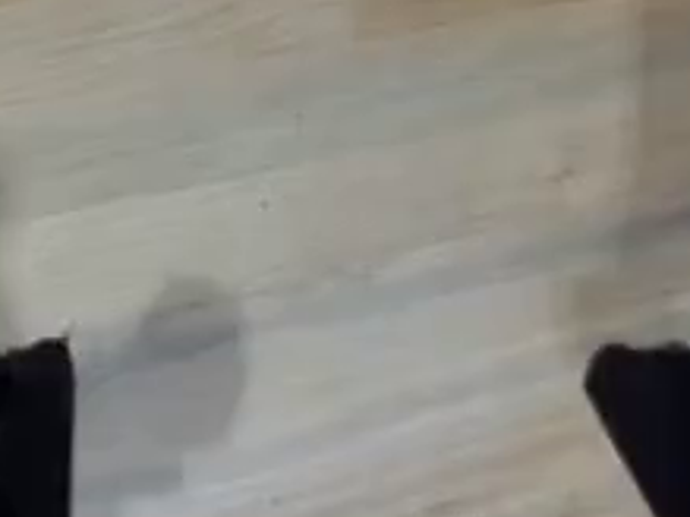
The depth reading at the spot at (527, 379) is 53.9 cm.
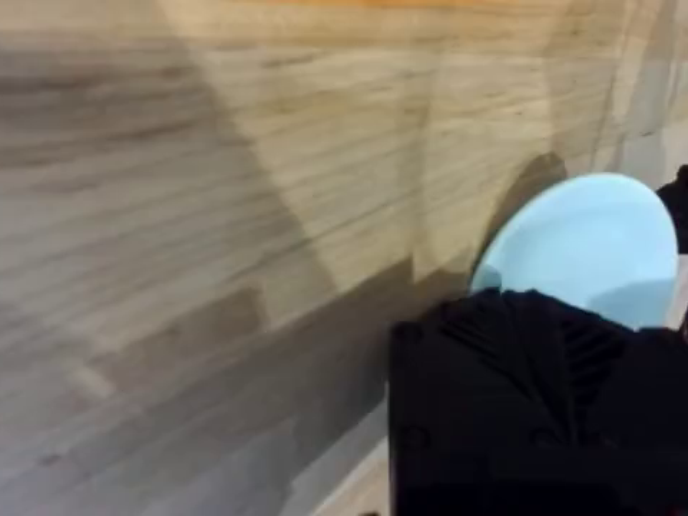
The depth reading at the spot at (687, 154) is 47.3 cm.
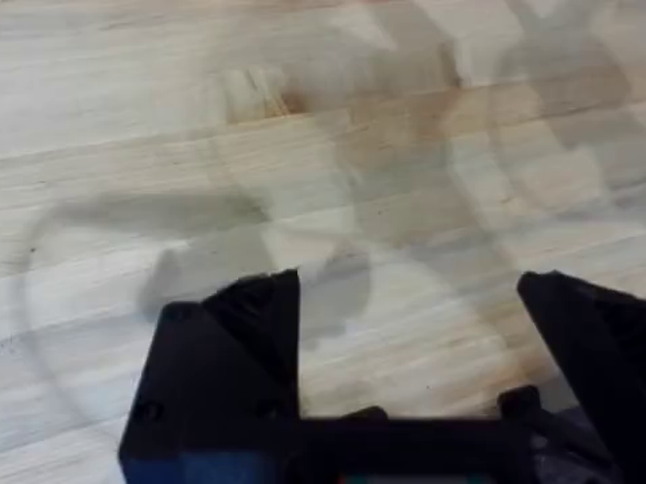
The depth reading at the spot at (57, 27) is 38.7 cm.
